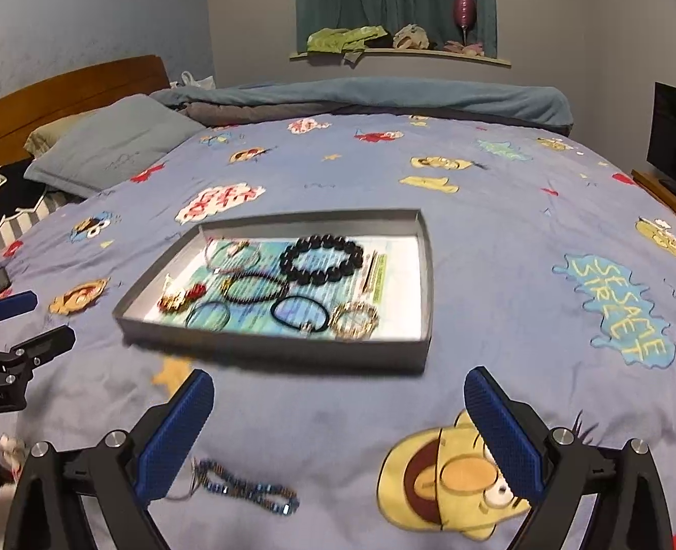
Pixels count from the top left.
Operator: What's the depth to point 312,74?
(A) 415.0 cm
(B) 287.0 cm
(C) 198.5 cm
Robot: (C) 198.5 cm
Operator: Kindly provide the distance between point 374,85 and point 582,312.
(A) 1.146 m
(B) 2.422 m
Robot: (A) 1.146 m
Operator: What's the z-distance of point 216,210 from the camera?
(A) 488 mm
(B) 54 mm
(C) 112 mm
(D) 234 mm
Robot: (A) 488 mm
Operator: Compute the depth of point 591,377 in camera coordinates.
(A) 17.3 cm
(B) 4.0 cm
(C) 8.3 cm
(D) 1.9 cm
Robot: (A) 17.3 cm
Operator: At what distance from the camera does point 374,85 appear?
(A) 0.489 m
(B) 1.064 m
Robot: (B) 1.064 m
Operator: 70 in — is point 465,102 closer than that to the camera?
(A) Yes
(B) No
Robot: (A) Yes
